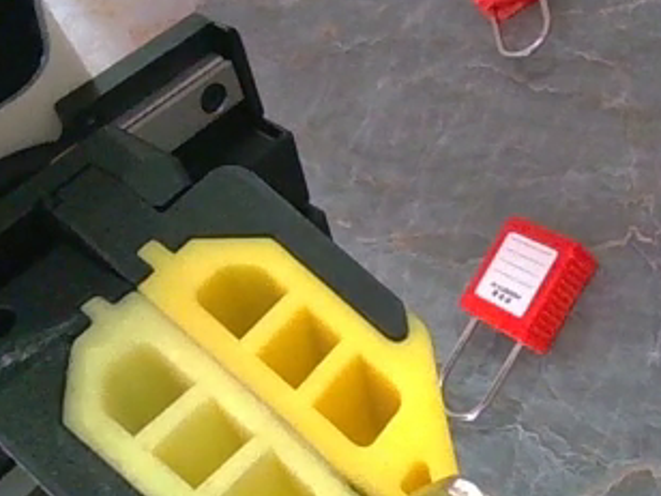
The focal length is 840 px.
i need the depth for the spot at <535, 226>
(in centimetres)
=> 33.6cm
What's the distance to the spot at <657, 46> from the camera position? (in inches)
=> 14.0in
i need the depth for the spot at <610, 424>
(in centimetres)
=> 30.1cm
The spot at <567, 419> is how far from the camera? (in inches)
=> 12.3in
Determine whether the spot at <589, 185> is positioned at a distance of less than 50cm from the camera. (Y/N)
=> Y
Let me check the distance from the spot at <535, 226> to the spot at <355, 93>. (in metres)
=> 0.184m
